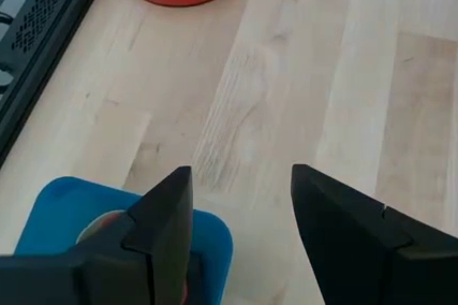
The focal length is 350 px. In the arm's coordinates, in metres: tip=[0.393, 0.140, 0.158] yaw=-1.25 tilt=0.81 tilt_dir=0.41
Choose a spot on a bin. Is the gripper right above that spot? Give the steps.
Bin: pixel (55, 224)
Spot straight below the gripper: (244, 239)
Error right in the picture ≈ -0.123 m
Error up in the picture ≈ 0.004 m
Picture right, in the arm's axes = (cos(yaw), sin(yaw)) = (cos(-1.25), sin(-1.25)) = (0.315, -0.949)
Picture up, in the arm's axes = (-sin(yaw), cos(yaw)) = (0.949, 0.315)
Move = error right · picture right + error up · picture up = -0.123 · (0.315, -0.949) + 0.004 · (0.949, 0.315) = (-0.035, 0.118) m
New position = tip + move = (0.393, 0.140) + (-0.035, 0.118) = (0.358, 0.258) m
Length of the move = √((-0.035)² + 0.118²) = 0.123 m
Lined up (within 0.02 m)? 0.123 ≥ 0.02, so no
